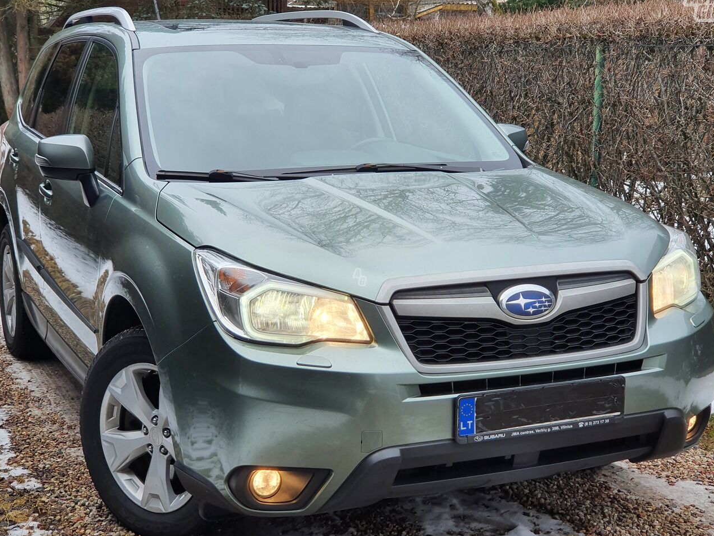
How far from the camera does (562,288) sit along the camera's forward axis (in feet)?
8.86

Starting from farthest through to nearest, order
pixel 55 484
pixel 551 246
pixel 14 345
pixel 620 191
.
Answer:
pixel 620 191, pixel 14 345, pixel 55 484, pixel 551 246

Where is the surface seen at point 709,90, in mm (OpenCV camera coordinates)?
(2211, -1113, 5594)

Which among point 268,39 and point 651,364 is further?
point 268,39

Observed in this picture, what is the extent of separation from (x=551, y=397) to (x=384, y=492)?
574mm

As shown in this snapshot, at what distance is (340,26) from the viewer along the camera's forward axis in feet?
15.8

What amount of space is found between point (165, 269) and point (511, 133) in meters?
2.02

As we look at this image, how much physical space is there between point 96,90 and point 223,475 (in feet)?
7.09

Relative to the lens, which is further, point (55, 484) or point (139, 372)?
point (55, 484)

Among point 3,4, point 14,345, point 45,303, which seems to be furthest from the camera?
point 3,4

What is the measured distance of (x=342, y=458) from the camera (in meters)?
2.52

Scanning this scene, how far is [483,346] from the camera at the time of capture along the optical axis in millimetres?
2624

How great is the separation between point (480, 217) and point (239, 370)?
0.98 meters

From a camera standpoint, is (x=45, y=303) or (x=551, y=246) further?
(x=45, y=303)

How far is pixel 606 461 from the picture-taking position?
284 cm

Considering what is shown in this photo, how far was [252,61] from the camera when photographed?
3.90 m

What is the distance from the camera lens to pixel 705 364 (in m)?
2.94

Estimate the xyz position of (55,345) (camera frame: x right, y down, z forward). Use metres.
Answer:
(-1.45, 0.37, 4.29)

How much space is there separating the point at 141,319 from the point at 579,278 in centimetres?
141

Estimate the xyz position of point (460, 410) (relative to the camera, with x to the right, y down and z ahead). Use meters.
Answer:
(0.30, 0.41, 2.56)

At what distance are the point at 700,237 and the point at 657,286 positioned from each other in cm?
316

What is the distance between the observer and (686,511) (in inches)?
139

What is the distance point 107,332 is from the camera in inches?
131
